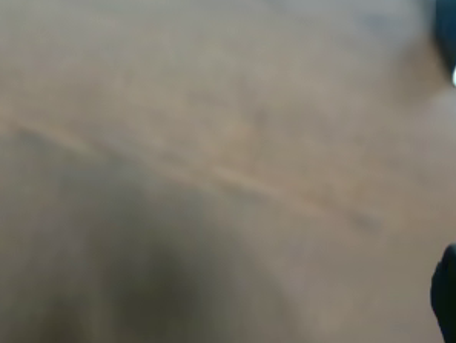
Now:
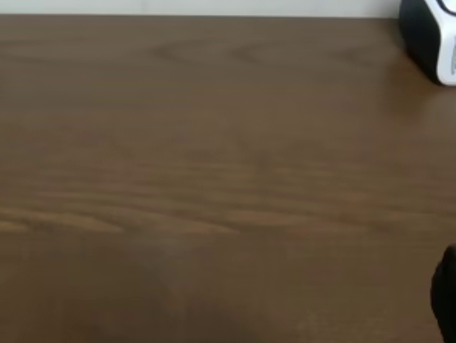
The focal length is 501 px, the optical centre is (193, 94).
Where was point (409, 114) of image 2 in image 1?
[415, 107]
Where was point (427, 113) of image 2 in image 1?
[432, 109]
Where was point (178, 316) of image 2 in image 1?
[145, 261]
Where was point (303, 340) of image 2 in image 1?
[256, 313]
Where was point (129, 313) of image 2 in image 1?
[98, 246]
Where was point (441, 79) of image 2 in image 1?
out of view
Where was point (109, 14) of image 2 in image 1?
out of view
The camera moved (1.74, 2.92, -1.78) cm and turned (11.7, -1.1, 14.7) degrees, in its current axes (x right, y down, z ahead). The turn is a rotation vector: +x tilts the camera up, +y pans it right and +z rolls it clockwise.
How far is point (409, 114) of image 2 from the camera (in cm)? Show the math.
Match in image 1: (415, 107)
Lens distortion: small
Without the rotation = (415, 107) rotated by (-11.7, 1.1, -14.7) degrees = (439, 150)
Shift in y = 150 − 114 = 36 px
Pixels from centre = 150 − 94 = 56 px
Depth = (focal length × move down − pixels from centre × move ahead) ÷ shift = (501 × 2.92 − 56 × (-1.78)) ÷ 36 = (1462.92 − (-99.68)) ÷ 36 = 1562.6 ÷ 36 = 43.4 cm
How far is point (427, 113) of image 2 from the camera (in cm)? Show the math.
Match in image 1: (432, 109)
Lens distortion: small
Without the rotation = (432, 109) rotated by (-11.7, 1.1, -14.7) degrees = (457, 148)
Shift in y = 148 − 113 = 35 px
Pixels from centre = 148 − 94 = 54 px
Depth = (focal length × move down − pixels from centre × move ahead) ÷ shift = (501 × 2.92 − 54 × (-1.78)) ÷ 35 = (1462.92 − (-96.12)) ÷ 35 = 1559.04 ÷ 35 = 44.5 cm
